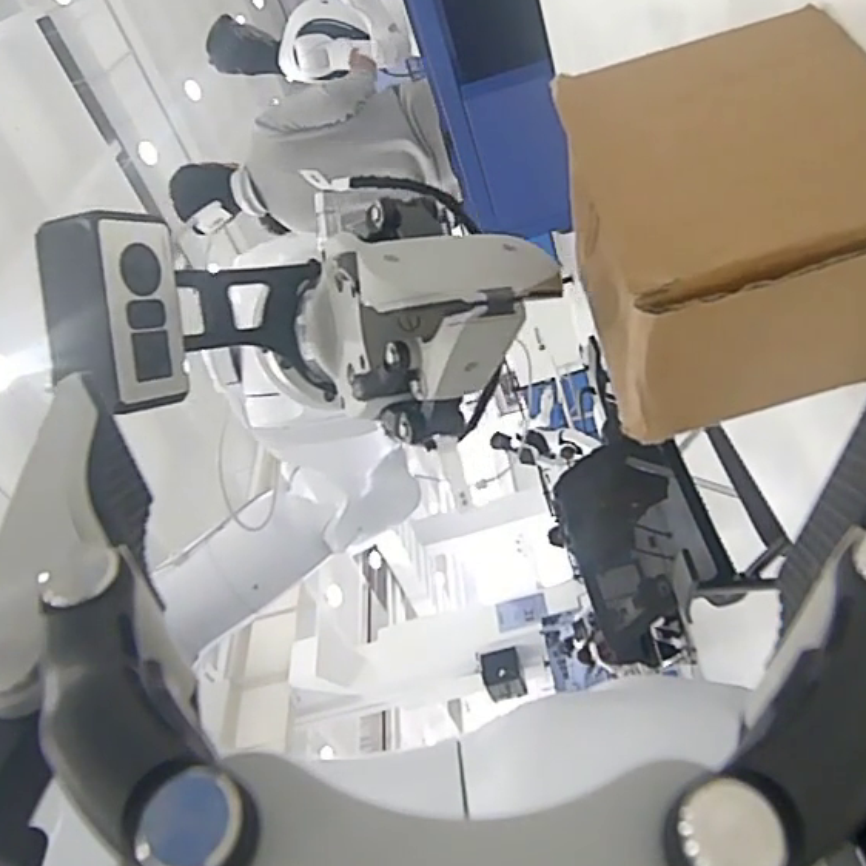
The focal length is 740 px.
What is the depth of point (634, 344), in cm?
17.9
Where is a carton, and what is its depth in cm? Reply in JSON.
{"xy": [772, 210], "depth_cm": 16.9}
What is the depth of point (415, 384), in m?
0.257
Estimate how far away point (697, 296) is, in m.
0.167
